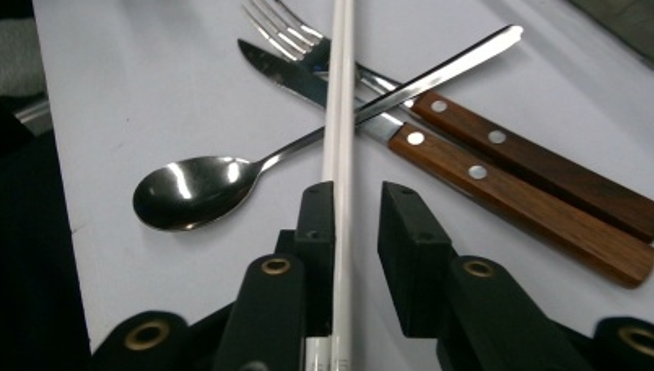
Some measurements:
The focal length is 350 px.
Question: Depth comparison between the wood-handled fork @ (290, 26) and the wood-handled knife @ (498, 187): which is farther?
[A] the wood-handled knife
[B] the wood-handled fork
Answer: B

Question: What's the distance from my viewpoint to the spot at (191, 178)?
[A] 15.2 cm
[B] 9.0 cm
Answer: A

Question: Give the depth of the steel spoon @ (192, 189) relative to the camera.
[A] 7.9 cm
[B] 52.7 cm
[C] 28.1 cm
[D] 14.9 cm
Answer: D

Question: Say how far the wood-handled knife @ (498, 187) is from the steel spoon @ (192, 189).
[A] 30.3 cm
[B] 19.2 cm
[C] 12.2 cm
Answer: C

Question: Can you tell how far the spot at (365, 23) is from the camera?
[A] 37.9 cm
[B] 19.0 cm
[C] 26.8 cm
[D] 53.5 cm
Answer: B

Question: Which is the far one, the spot at (241, 126) or the spot at (353, 306)?
[A] the spot at (241, 126)
[B] the spot at (353, 306)
Answer: A

Question: For this image, determine the depth of the spot at (443, 93).
[A] 11.5 cm
[B] 16.5 cm
Answer: B

Question: Estimate the distance from the camera to the spot at (472, 272).
[A] 1.6 cm
[B] 0.8 cm
[C] 6.6 cm
[D] 3.3 cm
Answer: C

